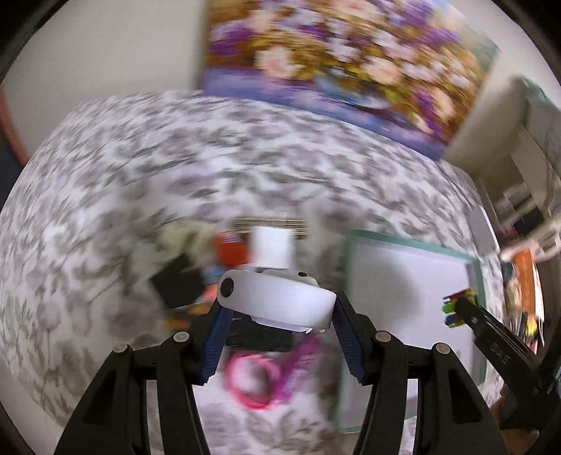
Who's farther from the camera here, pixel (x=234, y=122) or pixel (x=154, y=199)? pixel (x=234, y=122)
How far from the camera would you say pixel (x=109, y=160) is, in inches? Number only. 10.6
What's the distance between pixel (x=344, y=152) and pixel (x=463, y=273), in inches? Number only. 12.5
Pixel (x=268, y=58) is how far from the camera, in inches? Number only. 12.0
